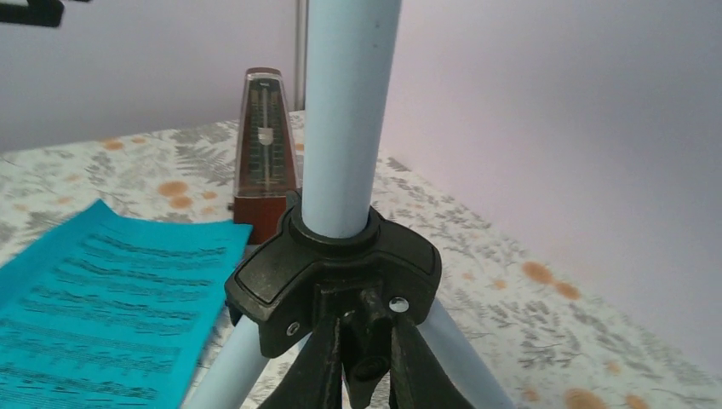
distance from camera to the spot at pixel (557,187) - 46.7 cm
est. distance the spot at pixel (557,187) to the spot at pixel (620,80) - 14.0 cm
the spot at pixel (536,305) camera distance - 43.5 cm
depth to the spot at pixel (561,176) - 45.8 cm
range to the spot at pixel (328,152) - 9.1 cm
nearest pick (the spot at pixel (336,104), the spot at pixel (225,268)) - The spot at pixel (336,104)
